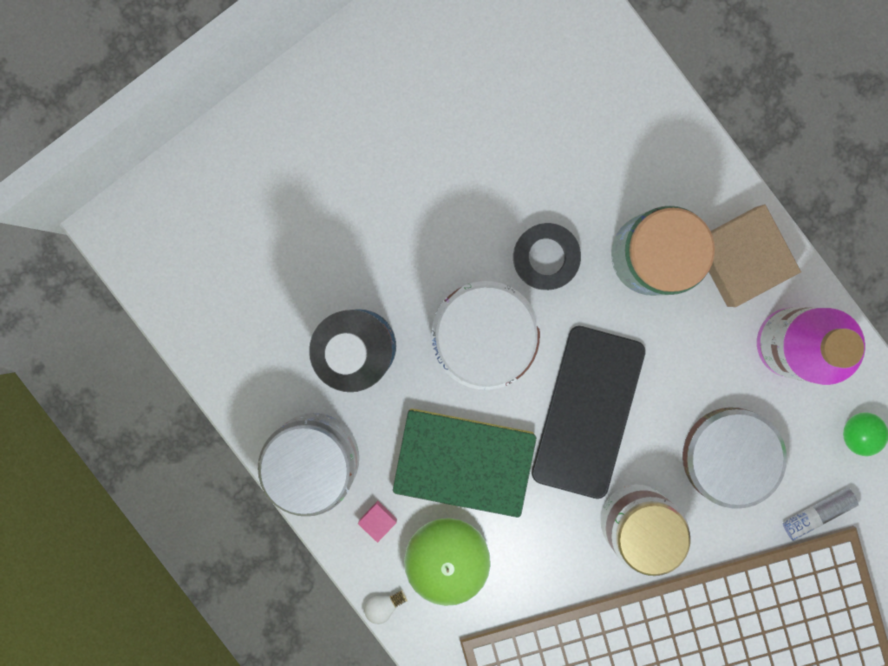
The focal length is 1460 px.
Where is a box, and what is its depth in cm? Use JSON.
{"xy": [750, 257], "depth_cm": 123.3}
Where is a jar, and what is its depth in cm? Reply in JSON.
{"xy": [662, 251], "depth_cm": 115.3}
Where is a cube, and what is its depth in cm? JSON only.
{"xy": [377, 521], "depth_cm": 125.2}
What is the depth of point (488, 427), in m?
1.25
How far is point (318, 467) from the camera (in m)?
1.17
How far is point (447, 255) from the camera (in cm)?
127.2
